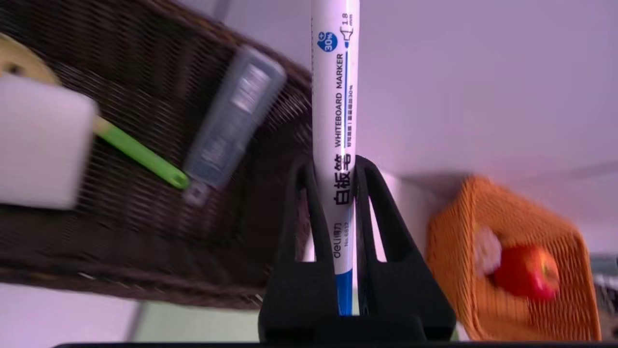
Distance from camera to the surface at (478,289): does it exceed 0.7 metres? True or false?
False
